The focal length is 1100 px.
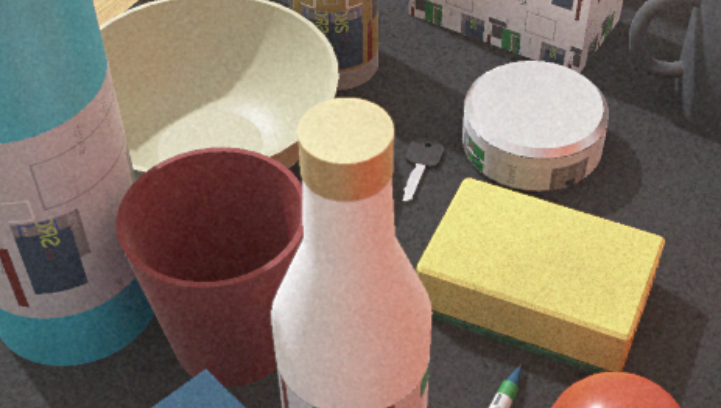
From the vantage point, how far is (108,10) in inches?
82.02

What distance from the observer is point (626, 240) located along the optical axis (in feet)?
1.862

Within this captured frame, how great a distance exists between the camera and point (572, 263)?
1.829ft

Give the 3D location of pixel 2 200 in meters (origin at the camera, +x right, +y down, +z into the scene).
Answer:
(-0.153, -0.002, 0.475)

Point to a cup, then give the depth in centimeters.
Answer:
(214, 240), 56.7 centimeters

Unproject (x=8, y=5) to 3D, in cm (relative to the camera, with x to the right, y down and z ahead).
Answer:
(-13.0, -7.3, 41.1)

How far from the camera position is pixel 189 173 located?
21.16 inches

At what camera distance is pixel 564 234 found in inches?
22.49

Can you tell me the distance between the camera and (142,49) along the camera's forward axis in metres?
0.683

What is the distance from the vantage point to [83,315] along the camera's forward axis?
540mm

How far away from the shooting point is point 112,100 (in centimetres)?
49.3
